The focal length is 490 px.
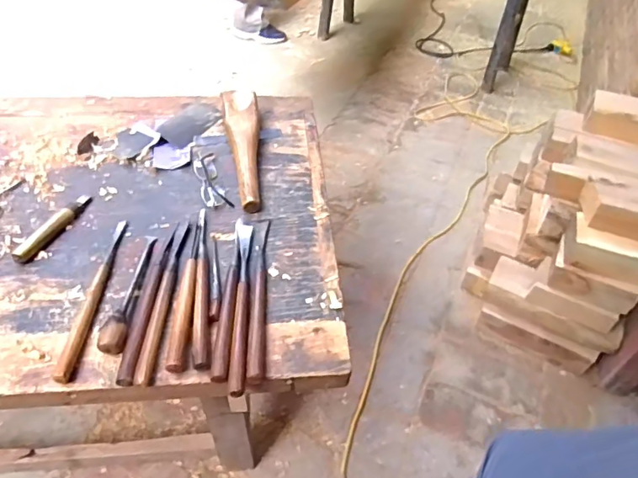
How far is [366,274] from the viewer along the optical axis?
1.30 meters

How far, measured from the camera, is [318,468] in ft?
3.01

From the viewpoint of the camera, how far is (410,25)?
2456mm

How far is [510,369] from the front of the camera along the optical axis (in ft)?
3.54

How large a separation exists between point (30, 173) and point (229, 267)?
1.268ft

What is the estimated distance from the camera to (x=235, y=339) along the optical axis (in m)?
0.55

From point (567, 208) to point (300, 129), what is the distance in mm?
598

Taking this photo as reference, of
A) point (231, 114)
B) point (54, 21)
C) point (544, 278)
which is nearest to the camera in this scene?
point (231, 114)

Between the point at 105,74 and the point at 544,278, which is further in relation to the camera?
the point at 105,74

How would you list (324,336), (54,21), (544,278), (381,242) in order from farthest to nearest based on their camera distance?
(54,21) > (381,242) > (544,278) > (324,336)

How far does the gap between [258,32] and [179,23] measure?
459mm

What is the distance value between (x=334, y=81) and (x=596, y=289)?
136.3cm

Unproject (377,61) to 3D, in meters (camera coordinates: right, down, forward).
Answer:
(0.261, -0.793, 2.161)

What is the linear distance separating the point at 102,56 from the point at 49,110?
4.613 feet

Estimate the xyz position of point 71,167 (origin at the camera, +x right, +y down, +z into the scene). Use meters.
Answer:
(-0.394, -0.113, 0.772)

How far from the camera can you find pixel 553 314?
1033 millimetres

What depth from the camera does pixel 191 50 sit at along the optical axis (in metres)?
2.15

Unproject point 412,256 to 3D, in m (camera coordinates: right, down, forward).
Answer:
(0.250, 0.046, 1.303)

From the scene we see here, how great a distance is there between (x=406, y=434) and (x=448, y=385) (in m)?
0.15

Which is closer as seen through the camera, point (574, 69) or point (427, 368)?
point (427, 368)

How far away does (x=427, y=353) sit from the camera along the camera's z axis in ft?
3.67

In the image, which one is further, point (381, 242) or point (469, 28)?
point (469, 28)

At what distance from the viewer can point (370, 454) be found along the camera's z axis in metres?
0.94
